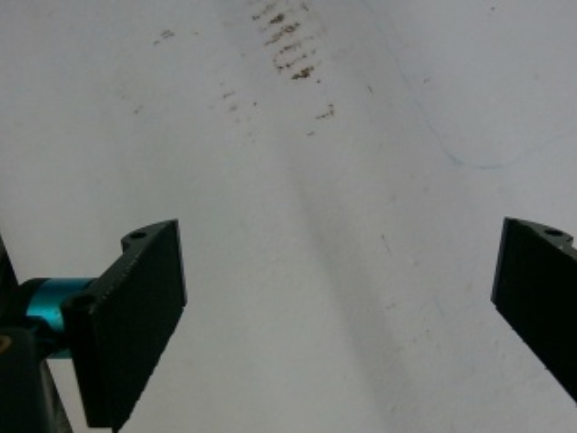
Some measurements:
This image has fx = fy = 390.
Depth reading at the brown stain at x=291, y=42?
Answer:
10.9 inches.
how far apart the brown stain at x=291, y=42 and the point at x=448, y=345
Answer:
9.1 inches.
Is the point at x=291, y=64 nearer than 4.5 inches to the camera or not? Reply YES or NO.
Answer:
NO.
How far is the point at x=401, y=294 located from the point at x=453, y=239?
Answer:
2.0 inches.
